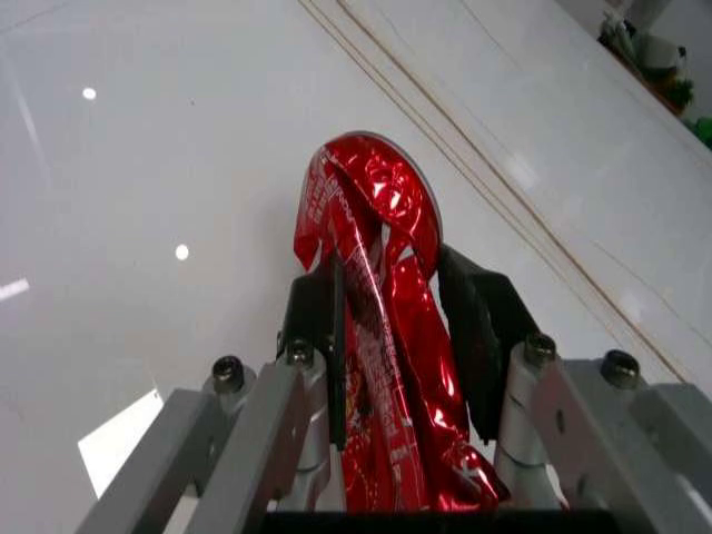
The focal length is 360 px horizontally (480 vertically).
> Looking at this photo, what's the depth of pixel (181, 70)? (in inches) Just the number.
6.7
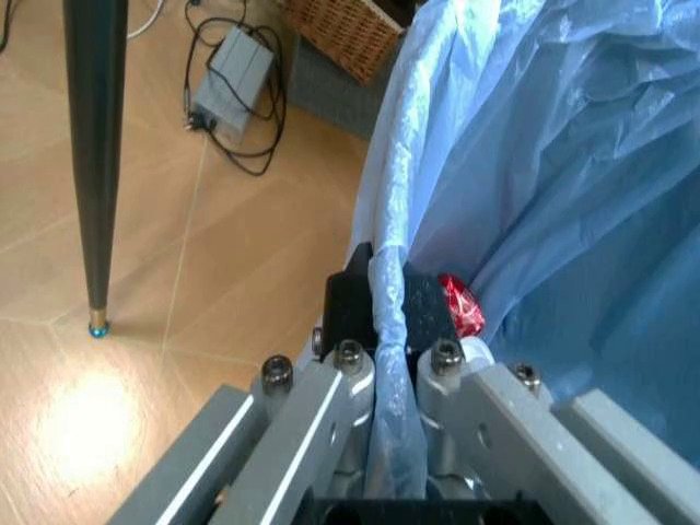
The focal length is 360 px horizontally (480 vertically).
> Looking at this photo, what's the depth of the trash bin at (569, 164)? (in inches) Just the number.
8.0
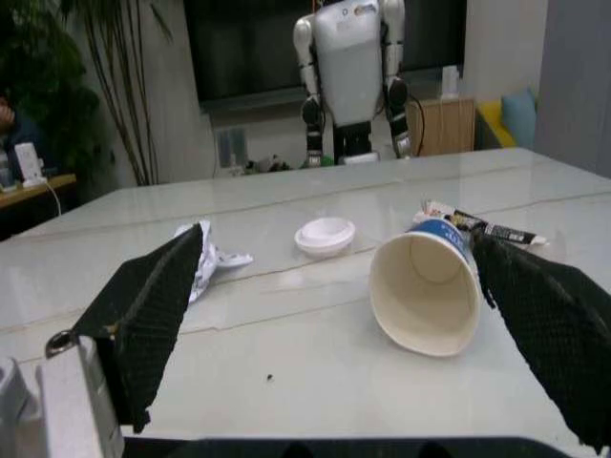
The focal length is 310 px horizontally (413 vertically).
> Looking at this photo, what's the depth of the cup at (428, 290)? (in inches) Just the number.
10.9
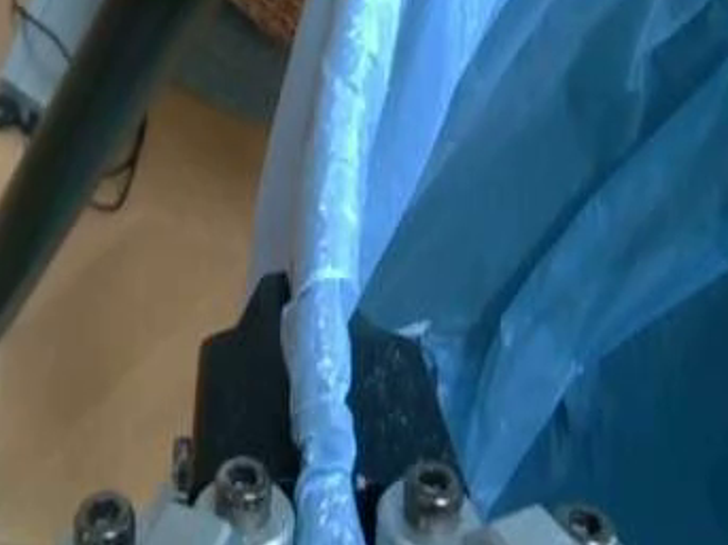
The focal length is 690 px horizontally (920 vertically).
> Looking at this photo, what's the depth of pixel (429, 68)? (in inches) Just the number.
6.9
